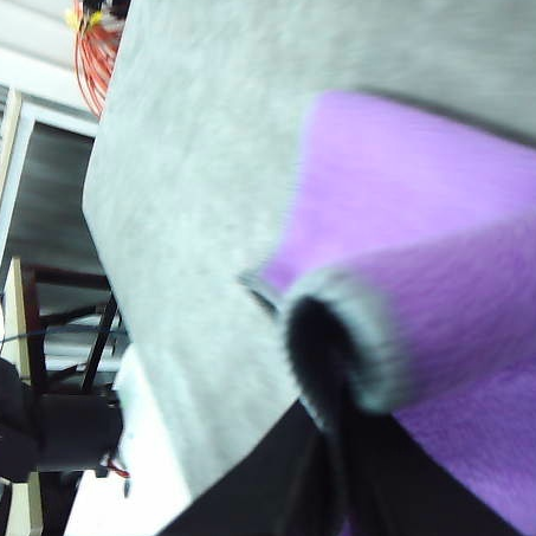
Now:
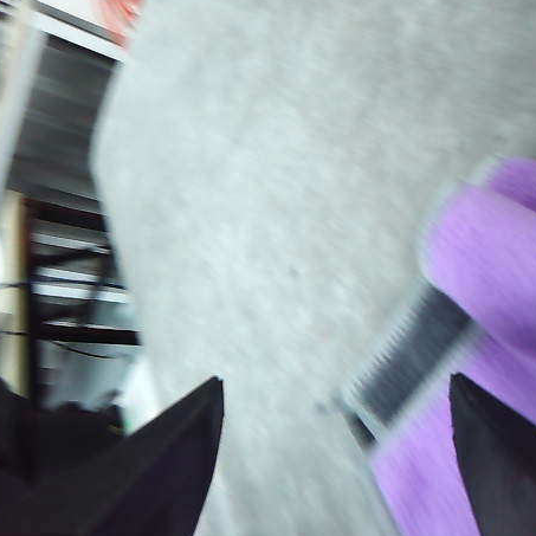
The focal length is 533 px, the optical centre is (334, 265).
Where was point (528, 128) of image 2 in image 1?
[349, 78]
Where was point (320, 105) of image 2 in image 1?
[238, 104]
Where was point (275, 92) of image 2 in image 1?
[210, 105]
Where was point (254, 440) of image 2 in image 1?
[213, 359]
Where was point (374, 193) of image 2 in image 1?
[274, 151]
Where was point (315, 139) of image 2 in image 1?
[237, 128]
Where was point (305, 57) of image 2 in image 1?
[227, 73]
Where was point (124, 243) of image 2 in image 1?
[111, 258]
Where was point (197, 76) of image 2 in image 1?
[157, 111]
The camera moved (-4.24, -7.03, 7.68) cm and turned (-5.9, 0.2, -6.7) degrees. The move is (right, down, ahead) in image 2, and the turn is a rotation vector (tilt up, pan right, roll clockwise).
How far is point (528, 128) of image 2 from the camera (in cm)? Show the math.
In image 1: (349, 78)
Lens distortion: small
Corrected for the turn = (349, 78) rotated by (5.9, -0.2, 6.7) degrees = (374, 17)
Disparity in x = 374 - 528 = -154 px
Pixels from centre = 374 - 334 = 40 px
Depth = (focal length * move right - pixels from centre * move ahead) / disparity = (533 * (-4.24) - 40 * 7.68) / (-154) = (-2259.92 - 307.2) / (-154) = -2567.12 / (-154) = 16.7 cm
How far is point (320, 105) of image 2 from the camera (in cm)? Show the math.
In image 1: (238, 104)
Lens distortion: small
Corrected for the turn = (238, 104) rotated by (5.9, -0.2, 6.7) degrees = (256, 31)
Disparity in y = 31 - 105 = -74 px
Pixels from centre = 31 - 265 = -234 px
Depth = (focal length * move down - pixels from centre * move ahead) / disparity = (533 * (-7.03) - (-234) * 7.68) / (-74) = (-3746.99 - (-1797.12)) / (-74) = -1949.87 / (-74) = 26.3 cm
